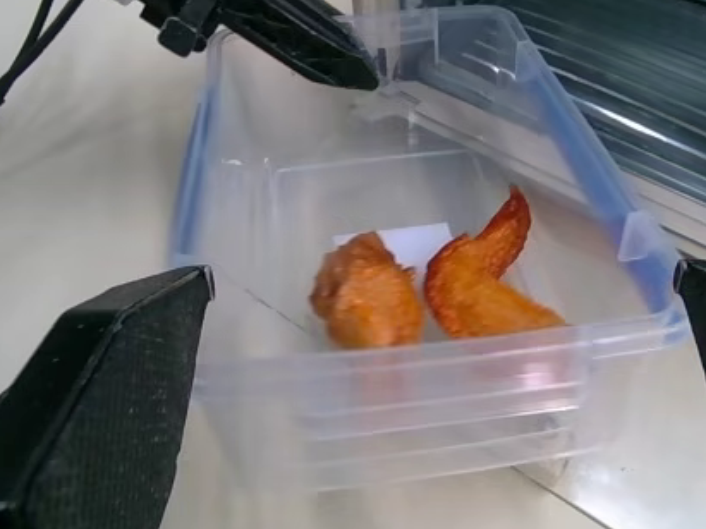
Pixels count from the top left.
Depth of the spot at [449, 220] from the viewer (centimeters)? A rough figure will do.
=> 33 centimeters
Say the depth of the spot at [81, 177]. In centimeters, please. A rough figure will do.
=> 38 centimeters
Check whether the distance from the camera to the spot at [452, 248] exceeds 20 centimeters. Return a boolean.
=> True
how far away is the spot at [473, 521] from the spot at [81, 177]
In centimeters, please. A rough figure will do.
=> 27 centimeters
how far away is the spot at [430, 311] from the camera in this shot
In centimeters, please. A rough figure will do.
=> 26 centimeters
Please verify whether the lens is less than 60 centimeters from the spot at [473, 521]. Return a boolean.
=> True
